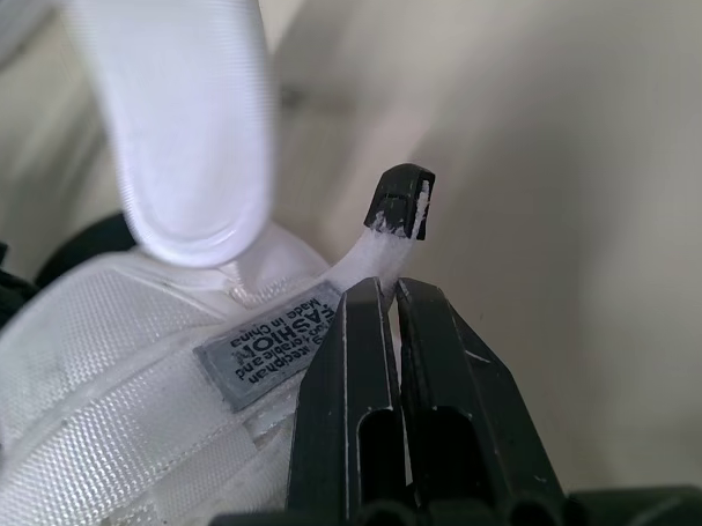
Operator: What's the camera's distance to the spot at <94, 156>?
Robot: Close to 19.7 centimetres.
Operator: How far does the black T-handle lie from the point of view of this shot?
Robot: This photo doesn't show any black T-handle.
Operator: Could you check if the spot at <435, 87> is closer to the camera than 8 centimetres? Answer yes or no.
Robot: no
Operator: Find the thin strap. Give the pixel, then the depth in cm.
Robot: <385, 245>, 10.1 centimetres
